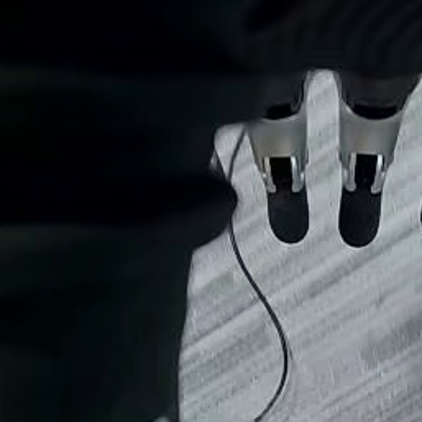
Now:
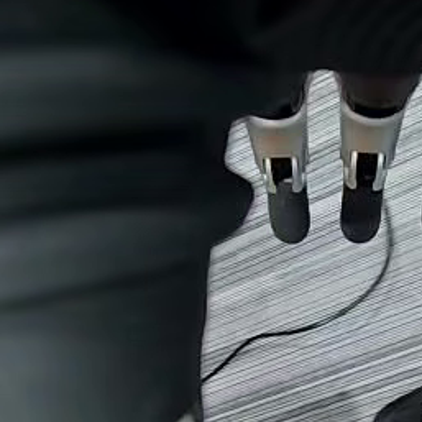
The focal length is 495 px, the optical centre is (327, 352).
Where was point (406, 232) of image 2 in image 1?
[301, 341]
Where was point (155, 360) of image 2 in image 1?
on the gripper
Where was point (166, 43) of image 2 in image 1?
on the gripper
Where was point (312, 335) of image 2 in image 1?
out of view
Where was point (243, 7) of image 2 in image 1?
on the gripper
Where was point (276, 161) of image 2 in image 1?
on the gripper
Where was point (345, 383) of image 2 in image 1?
out of view
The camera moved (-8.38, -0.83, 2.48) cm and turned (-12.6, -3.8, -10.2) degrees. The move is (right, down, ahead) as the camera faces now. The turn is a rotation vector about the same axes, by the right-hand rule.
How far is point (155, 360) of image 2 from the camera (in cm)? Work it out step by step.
Match in image 1: it moves with the camera, so can't triangulate
Estimated depth ~ 6.5 cm
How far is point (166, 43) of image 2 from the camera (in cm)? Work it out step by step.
Match in image 1: it moves with the camera, so can't triangulate
Estimated depth ~ 4.6 cm
